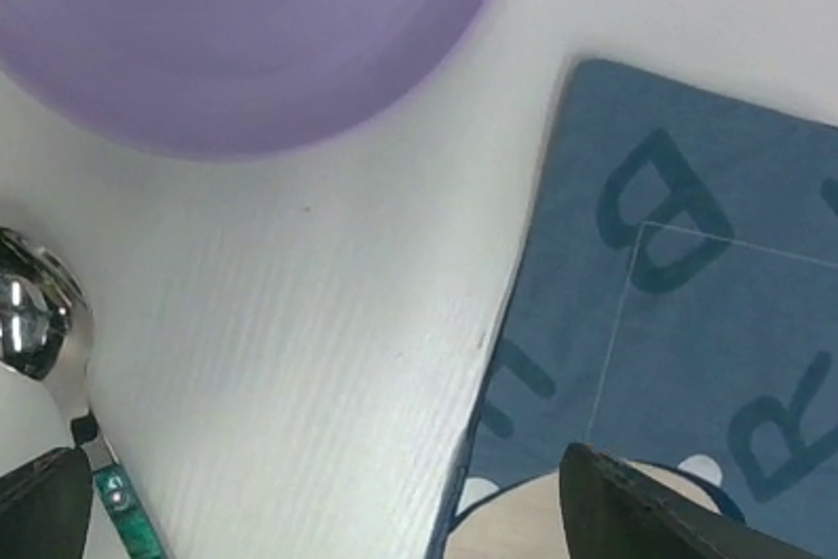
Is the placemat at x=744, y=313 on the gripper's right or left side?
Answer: Should be right.
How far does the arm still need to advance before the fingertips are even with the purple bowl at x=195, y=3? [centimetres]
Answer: 19 cm or so.
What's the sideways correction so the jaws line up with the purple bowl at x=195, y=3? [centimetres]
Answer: Around 4 cm left.
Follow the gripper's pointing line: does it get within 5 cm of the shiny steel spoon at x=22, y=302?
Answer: nope
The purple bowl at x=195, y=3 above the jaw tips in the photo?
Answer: Yep.
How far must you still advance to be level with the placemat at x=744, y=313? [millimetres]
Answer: Looks like 152 mm.
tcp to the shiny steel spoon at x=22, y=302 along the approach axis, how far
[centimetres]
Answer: Around 11 cm forward.
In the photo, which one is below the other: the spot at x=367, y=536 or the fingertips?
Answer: In the photo, the spot at x=367, y=536 is below the fingertips.
